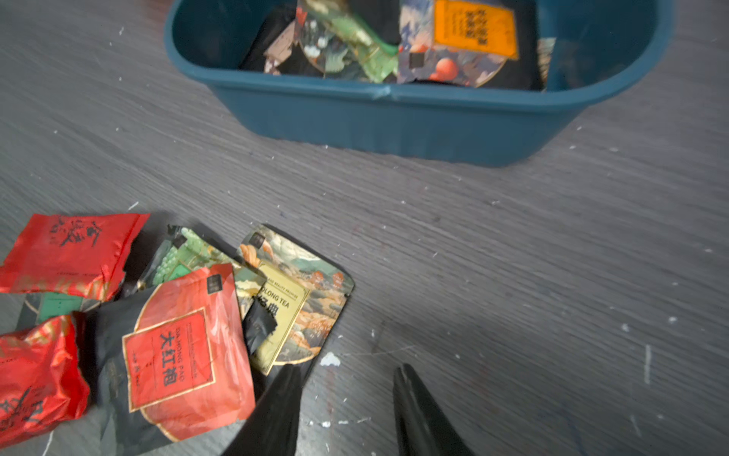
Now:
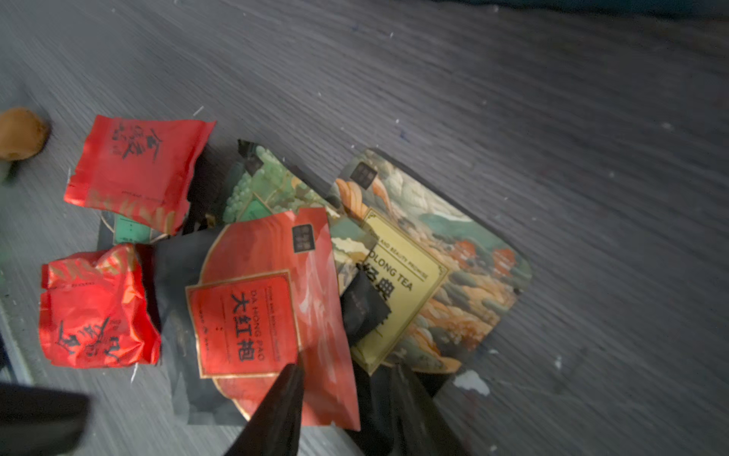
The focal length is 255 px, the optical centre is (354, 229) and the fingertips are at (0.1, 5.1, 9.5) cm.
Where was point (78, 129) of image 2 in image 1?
[4, 227]
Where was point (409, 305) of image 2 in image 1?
[287, 318]
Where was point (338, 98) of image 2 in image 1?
[241, 194]
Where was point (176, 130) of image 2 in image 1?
[115, 221]
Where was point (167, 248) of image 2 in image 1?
[107, 309]
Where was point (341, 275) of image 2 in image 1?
[242, 305]
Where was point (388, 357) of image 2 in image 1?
[277, 358]
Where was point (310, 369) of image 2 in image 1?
[218, 377]
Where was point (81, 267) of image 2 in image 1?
[6, 345]
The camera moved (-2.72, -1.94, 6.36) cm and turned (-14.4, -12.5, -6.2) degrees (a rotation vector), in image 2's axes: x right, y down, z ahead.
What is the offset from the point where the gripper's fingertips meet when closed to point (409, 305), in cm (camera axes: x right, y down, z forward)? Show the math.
Same point in image 1: (287, 318)
Lens distortion: small
Without the rotation = (287, 318) rotated by (14.4, 12.5, 6.2) degrees = (341, 245)
Parallax in x = 341 − 409 = -68 px
Pixels from centre = 341 − 354 = -13 px
Depth = (focal length × move right − pixels from centre × move ahead) ÷ parallax = (255 × (-2.72) − (-13) × 6.36) ÷ (-68) = (-693.6 − (-82.68)) ÷ (-68) = -610.92 ÷ (-68) = 9.0 cm
Right of the camera ≈ 1.9 cm
Down from the camera ≈ 2.5 cm
Offset = (right, down, depth) − fingertips = (1.9, 2.5, 9.0) − (0.1, 5.1, 9.5) = (1.8, -2.6, -0.5) cm
Is that point where the fingertips would close? no
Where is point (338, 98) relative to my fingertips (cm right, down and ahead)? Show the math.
Same point in image 1: (241, 194)
Lens distortion: small
Without the rotation = (241, 194) rotated by (14.4, 12.5, 6.2) degrees = (305, 120)
Parallax in x = 305 − 338 = -33 px
Pixels from centre = 305 − 354 = -49 px
Depth = (focal length × move right − pixels from centre × move ahead) ÷ parallax = (255 × (-2.72) − (-49) × 6.36) ÷ (-33) = (-693.6 − (-311.64)) ÷ (-33) = -381.96 ÷ (-33) = 11.6 cm
Right of the camera ≈ -0.7 cm
Down from the camera ≈ -5.5 cm
Offset = (right, down, depth) − fingertips = (-0.7, -5.5, 11.6) − (0.1, 5.1, 9.5) = (-0.8, -10.6, 2.1) cm
Is that point where the fingertips would close? no
